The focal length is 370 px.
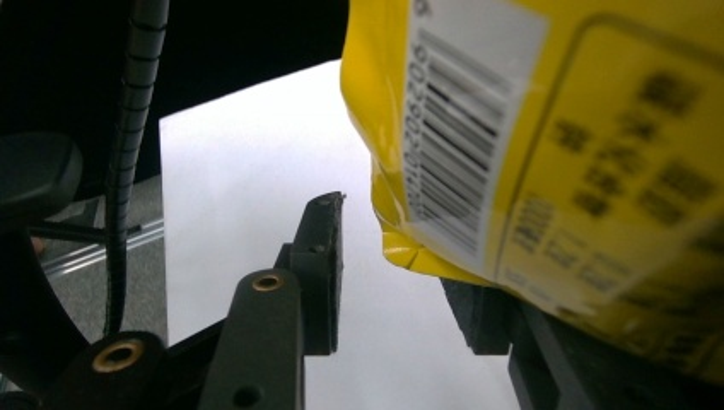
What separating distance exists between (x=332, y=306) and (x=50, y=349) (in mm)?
321

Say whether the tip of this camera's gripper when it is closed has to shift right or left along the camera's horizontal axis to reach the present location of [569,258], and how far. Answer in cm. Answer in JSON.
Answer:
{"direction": "right", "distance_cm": 2.6}

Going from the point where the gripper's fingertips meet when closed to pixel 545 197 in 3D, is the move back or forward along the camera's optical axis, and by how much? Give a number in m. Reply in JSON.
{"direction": "back", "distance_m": 0.054}

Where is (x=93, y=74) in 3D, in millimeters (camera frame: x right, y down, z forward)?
(-633, -307, 869)

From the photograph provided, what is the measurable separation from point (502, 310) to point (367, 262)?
0.146 metres

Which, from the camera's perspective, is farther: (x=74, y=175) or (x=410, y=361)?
(x=74, y=175)

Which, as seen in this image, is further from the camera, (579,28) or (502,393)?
(502,393)

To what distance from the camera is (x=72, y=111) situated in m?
0.914

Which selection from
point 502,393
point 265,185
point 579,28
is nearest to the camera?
point 579,28

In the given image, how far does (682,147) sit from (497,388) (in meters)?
0.153

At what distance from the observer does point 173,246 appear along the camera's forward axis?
0.839 feet

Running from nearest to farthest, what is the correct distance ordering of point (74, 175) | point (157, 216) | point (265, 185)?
point (74, 175)
point (265, 185)
point (157, 216)

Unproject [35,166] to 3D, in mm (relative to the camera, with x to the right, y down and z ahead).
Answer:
(-194, -22, 219)

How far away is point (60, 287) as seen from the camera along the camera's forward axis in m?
1.126

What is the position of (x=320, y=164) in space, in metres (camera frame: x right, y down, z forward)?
(-0.032, -0.030, 0.286)

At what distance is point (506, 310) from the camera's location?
0.078m

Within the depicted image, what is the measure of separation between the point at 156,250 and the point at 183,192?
100.4 cm

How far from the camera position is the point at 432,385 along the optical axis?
17.1cm

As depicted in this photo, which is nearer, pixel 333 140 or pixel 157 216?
pixel 333 140

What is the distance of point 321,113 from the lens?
0.329 metres

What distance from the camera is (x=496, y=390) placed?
0.165 meters

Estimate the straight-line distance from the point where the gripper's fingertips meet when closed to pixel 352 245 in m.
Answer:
0.121

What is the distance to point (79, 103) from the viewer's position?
0.905m

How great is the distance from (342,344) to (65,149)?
211 millimetres

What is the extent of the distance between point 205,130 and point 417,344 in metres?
0.270

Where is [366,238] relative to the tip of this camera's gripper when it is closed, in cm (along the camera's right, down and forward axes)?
(-0.6, 1.5, 12.1)

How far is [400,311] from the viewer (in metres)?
0.198
